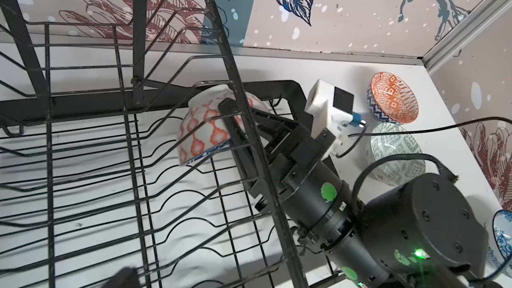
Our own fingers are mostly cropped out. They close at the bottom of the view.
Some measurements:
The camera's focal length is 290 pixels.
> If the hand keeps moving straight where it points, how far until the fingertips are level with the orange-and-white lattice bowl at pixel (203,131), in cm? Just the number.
18.2
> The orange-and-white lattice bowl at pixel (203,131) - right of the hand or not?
no
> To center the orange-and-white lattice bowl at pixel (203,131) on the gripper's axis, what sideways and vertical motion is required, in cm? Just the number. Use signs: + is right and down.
-7.1, 5.2
